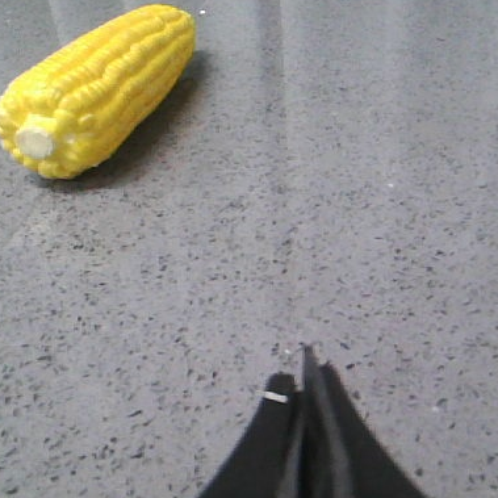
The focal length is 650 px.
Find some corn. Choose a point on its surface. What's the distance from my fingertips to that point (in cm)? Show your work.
Where the fingertips would meet: pixel (310, 421), depth ≈ 11.7 cm
Corn: pixel (68, 111), depth ≈ 26.2 cm
Ahead = object depth - fingertip depth = 26.2 - 11.7 = 14.5 cm
Right of the fingertips ≈ -9.4 cm
Down from the fingertips ≈ -8.5 cm
Distance = sqrt(ahead^2 + right^2 + down^2) = sqrt(14.5^2 + (-9.4)^2 + (-8.5)^2) = 19.3 cm
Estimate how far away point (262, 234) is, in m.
0.250
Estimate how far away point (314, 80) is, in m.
0.383
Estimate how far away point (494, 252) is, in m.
0.234
